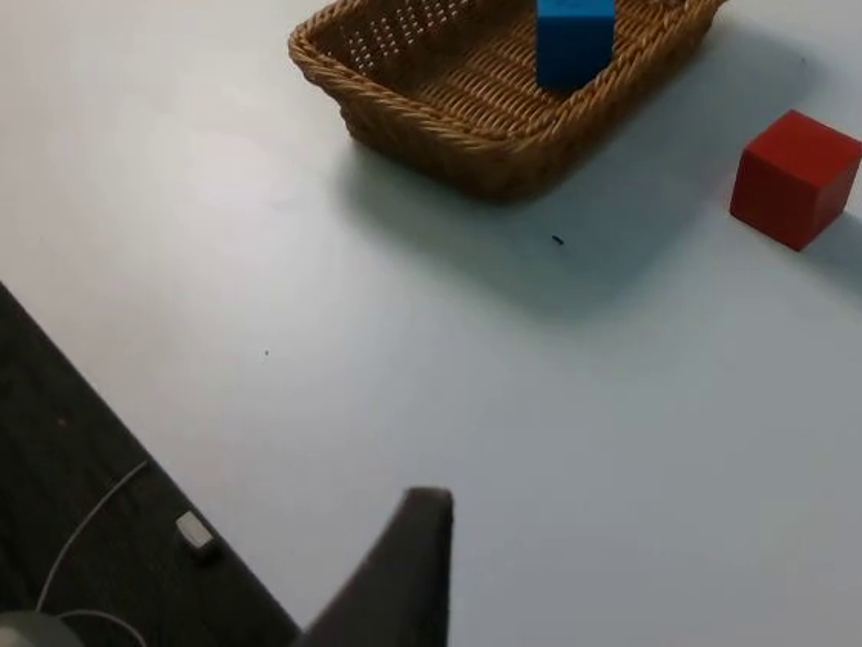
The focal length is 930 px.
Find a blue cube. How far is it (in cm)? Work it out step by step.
Pixel: (574, 3)
Endpoints: (537, 32), (612, 32)
Size in the image = 612 - 537 = 75 px
True size ~ 4.8 cm
Distance from the camera = focal length * true size / size in the image = 930 * 4.8 / 75 = 59.5 cm
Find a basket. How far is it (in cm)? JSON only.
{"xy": [424, 55], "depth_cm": 65.9}
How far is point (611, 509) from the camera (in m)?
0.434
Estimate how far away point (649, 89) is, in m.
0.621
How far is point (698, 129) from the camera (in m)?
0.620
